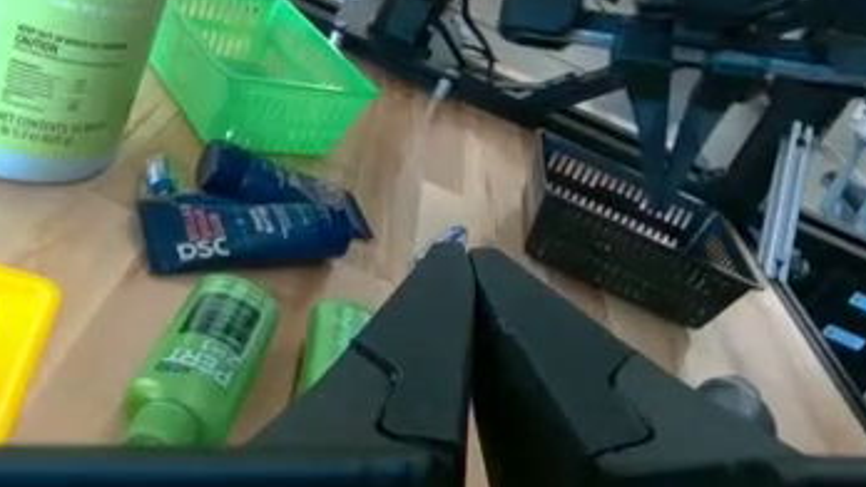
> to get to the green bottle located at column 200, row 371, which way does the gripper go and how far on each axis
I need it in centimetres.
8.0 to the left, 11.9 down, 15.3 forward
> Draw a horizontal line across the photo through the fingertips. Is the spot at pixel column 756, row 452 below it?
yes
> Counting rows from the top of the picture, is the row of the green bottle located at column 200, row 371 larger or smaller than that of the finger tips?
larger
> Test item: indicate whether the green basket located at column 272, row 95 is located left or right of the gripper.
left
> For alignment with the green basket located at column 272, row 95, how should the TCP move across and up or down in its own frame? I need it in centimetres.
8.2 to the left, 7.5 down
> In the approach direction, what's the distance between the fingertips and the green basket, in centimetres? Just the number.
37.2
